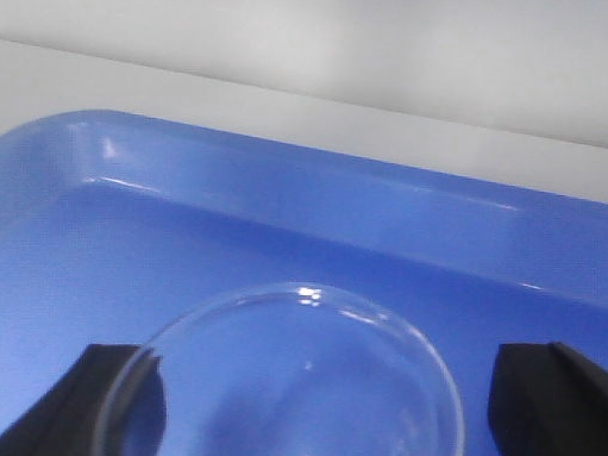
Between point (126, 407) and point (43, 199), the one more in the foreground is point (126, 407).
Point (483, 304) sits 22.5 cm from the camera.
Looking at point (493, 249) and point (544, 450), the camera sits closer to point (544, 450).
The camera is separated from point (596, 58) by 30.0 cm.
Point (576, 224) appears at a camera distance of 22.1 cm.
